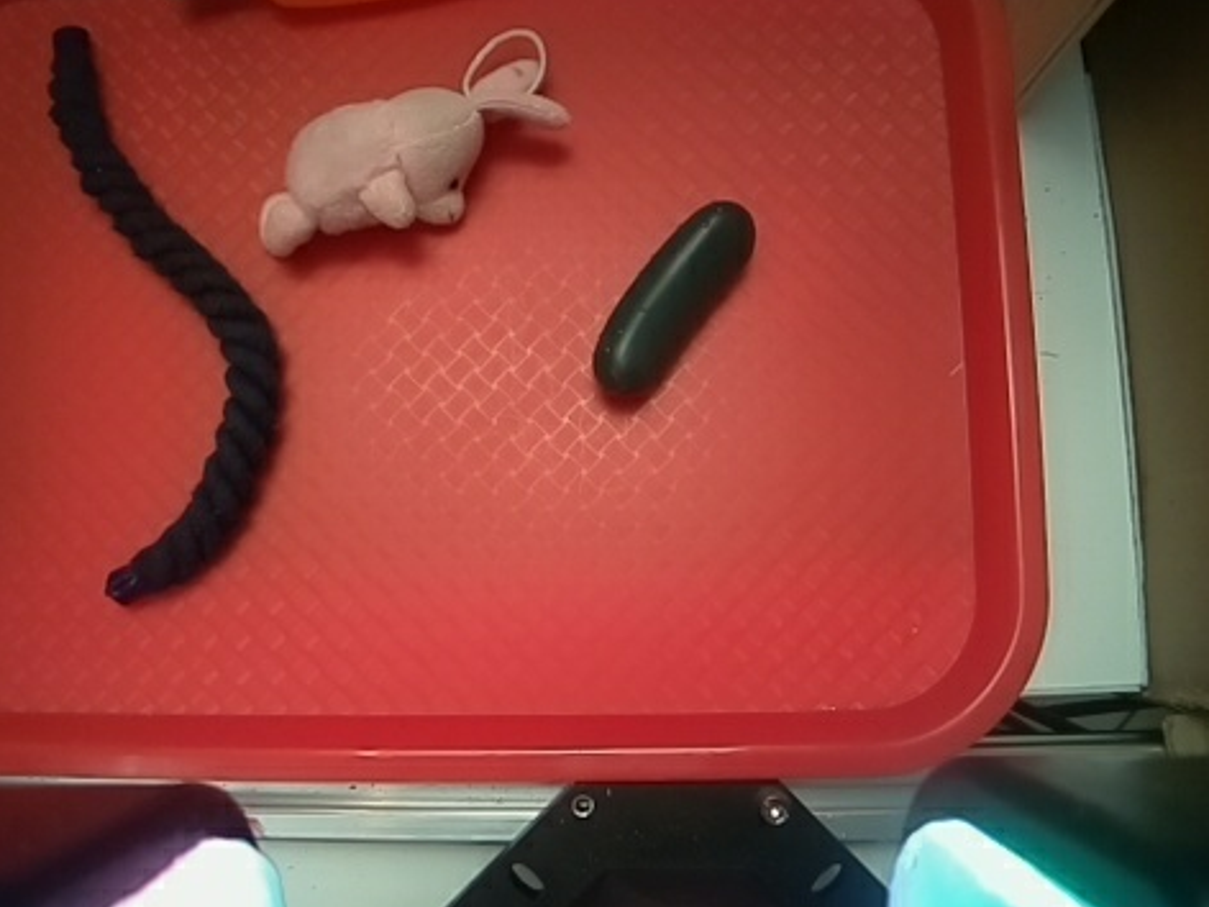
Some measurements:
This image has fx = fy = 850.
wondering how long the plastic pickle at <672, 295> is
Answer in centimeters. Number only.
7.6
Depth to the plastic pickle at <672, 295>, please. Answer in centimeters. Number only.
27.2
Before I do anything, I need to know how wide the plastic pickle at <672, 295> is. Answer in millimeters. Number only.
28
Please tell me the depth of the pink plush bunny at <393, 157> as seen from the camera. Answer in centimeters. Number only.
26.5
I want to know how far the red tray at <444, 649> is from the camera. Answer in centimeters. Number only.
28.8
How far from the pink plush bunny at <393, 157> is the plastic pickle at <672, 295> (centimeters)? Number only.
9.9
